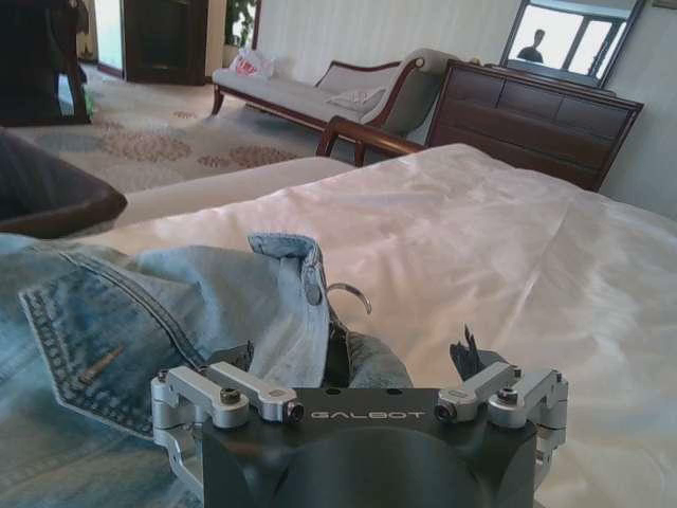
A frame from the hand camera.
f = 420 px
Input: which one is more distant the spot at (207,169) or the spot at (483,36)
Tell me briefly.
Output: Probably the spot at (483,36).
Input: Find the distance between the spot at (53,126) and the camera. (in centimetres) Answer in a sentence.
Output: I'd say 264 centimeters.
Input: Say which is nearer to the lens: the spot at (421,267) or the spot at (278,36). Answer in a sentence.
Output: That's the spot at (421,267).
